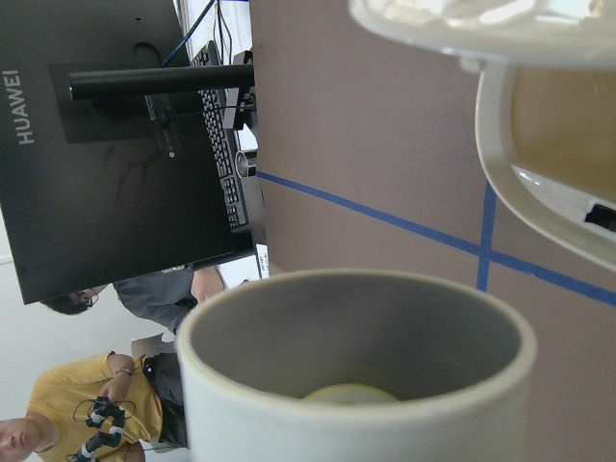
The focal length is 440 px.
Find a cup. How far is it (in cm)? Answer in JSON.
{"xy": [323, 365], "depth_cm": 14.6}
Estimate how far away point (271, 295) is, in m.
0.14
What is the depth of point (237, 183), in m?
0.92
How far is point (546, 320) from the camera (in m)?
0.34
